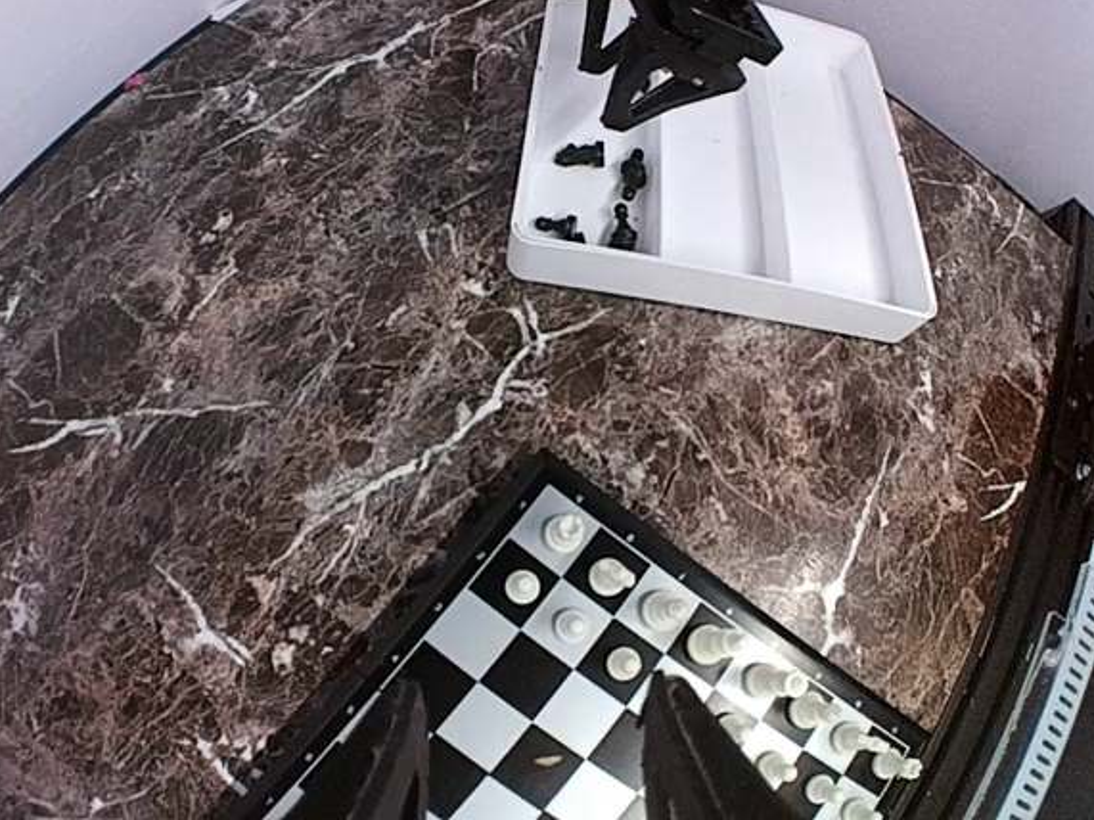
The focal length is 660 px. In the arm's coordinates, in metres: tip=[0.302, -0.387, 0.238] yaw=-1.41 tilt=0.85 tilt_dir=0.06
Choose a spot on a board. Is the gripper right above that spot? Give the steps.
Board: at (533, 728)
Going straight down, the gripper lands at: (480, 665)
Gap right in the image ≈ 0.023 m
Gap up in the image ≈ -0.030 m
Image right, in the arm's axes = (cos(yaw), sin(yaw)) = (cos(-1.41), sin(-1.41)) = (0.160, -0.987)
Image up, in the arm's axes = (-sin(yaw), cos(yaw)) = (0.987, 0.160)
Move = gap right × image right + gap up × image up = 0.023 × (0.160, -0.987) + (-0.030) × (0.987, 0.160) = (-0.026, -0.028) m
Target = tip + move = (0.302, -0.387) + (-0.026, -0.028) = (0.276, -0.415) m
Distance to move = √((-0.026)² + (-0.028)²) = 0.038 m
Lined up (within 0.02 m)? 0.038 ≥ 0.02, so no
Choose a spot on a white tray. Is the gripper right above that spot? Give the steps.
White tray: at (773, 215)
Going straight down, the gripper lands at: (480, 665)
Gap right in the image ≈ 0.182 m
Gap up in the image ≈ 0.257 m
Image right, in the arm's axes = (cos(yaw), sin(yaw)) = (cos(-1.41), sin(-1.41)) = (0.160, -0.987)
Image up, in the arm's axes = (-sin(yaw), cos(yaw)) = (0.987, 0.160)
Move = gap right × image right + gap up × image up = 0.182 × (0.160, -0.987) + 0.257 × (0.987, 0.160) = (0.283, -0.139) m
Target = tip + move = (0.302, -0.387) + (0.283, -0.139) = (0.585, -0.526) m
Distance to move = √(0.283² + (-0.139)²) = 0.315 m
Lined up (within 0.02 m)? 0.315 ≥ 0.02, so no
